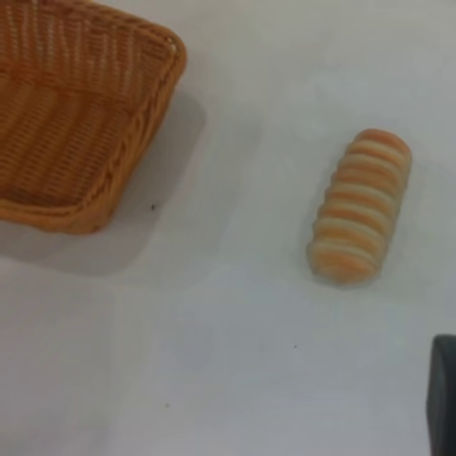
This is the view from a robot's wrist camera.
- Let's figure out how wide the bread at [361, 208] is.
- 62 mm.
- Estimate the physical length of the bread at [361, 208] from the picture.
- 141 mm.
